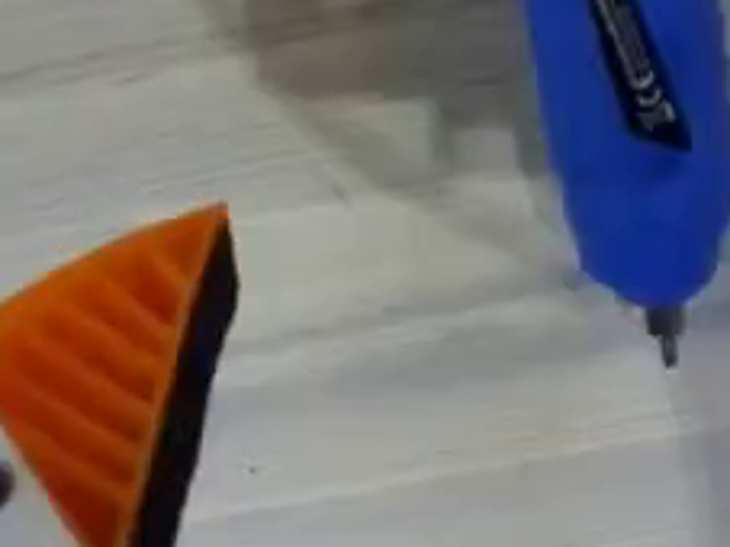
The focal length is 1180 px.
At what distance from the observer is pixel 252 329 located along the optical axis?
13.72 inches

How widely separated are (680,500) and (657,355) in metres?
0.06

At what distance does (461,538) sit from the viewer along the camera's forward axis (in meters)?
0.38

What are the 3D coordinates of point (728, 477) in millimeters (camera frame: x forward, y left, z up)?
(365, -114, -64)

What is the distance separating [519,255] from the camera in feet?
1.09

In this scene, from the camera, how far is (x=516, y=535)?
38.0 cm

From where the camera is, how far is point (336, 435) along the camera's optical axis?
36.5 cm

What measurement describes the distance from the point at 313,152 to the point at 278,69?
0.083 ft

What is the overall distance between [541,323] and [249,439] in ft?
0.32

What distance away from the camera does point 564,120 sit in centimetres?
27.3

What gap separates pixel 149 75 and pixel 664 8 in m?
0.14

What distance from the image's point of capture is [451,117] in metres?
0.31

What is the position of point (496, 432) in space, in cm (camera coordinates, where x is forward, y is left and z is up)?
(36.1, -4.1, -4.8)

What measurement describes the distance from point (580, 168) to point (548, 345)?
0.270 feet

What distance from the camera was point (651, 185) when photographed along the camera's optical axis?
0.27 m

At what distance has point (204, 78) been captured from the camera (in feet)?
1.03

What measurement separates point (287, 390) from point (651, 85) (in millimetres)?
152

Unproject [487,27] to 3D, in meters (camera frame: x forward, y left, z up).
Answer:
(0.301, -0.032, 0.064)
